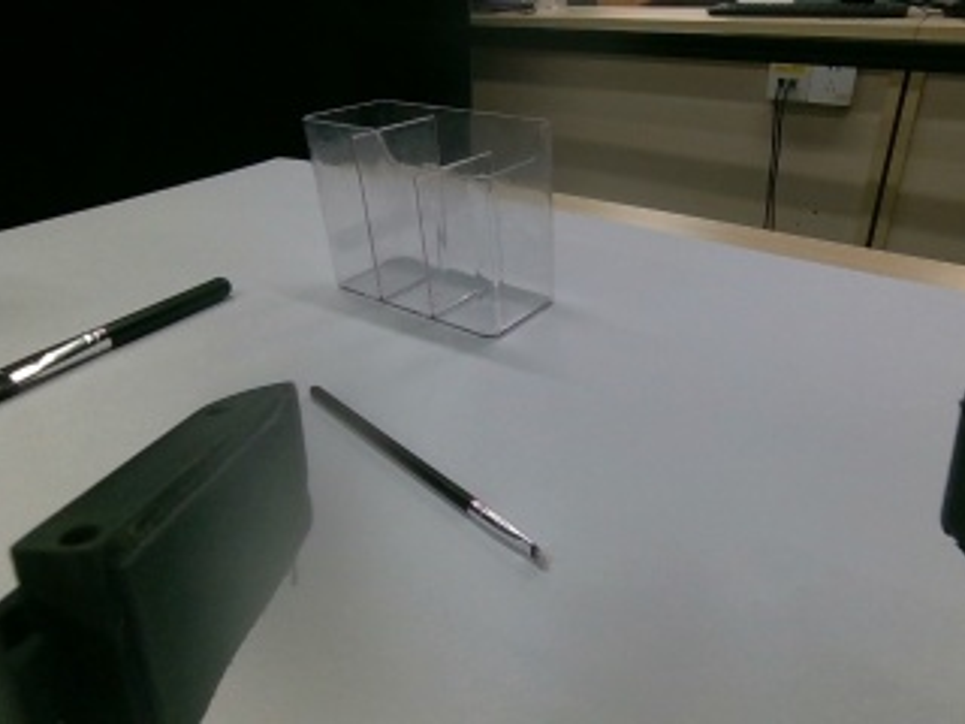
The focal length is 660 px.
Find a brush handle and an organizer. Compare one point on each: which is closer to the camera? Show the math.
Brush handle: pixel (146, 321), depth ≈ 34.9 cm
Organizer: pixel (432, 173), depth ≈ 30.9 cm
Compare the depths: 30.9 < 34.9
Closer: organizer
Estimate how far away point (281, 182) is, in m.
0.600
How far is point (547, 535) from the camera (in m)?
0.223
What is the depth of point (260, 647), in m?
0.188
